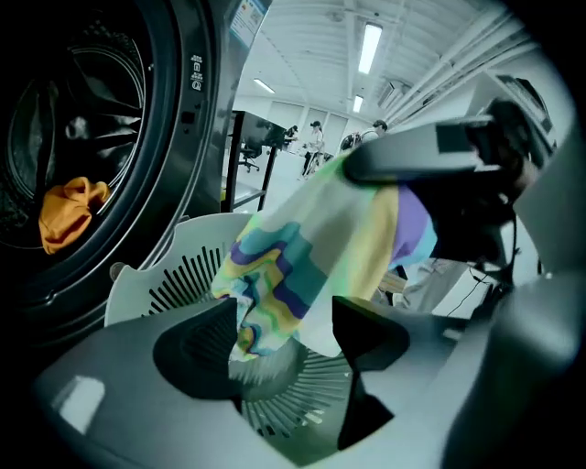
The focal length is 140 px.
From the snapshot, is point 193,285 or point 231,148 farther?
point 231,148

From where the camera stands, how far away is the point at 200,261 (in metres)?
0.245

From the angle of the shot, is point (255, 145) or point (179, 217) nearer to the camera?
point (179, 217)

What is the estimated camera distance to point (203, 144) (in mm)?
174

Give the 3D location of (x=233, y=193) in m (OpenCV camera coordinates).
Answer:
(-0.328, -0.227, 0.735)

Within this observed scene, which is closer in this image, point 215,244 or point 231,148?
point 215,244

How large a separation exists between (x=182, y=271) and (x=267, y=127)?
814 millimetres

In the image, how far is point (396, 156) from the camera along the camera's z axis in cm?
6.3

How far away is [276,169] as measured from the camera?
120.00 inches

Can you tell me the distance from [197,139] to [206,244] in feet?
0.594

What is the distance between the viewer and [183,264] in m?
0.210

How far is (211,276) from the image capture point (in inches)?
11.34

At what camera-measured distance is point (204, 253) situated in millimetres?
245

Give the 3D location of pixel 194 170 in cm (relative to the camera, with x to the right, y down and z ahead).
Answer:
(-15.7, -10.1, 18.5)

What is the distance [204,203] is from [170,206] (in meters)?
0.068

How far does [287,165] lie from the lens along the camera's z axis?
2990mm

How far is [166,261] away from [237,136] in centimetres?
61.3

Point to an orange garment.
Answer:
[69, 212]
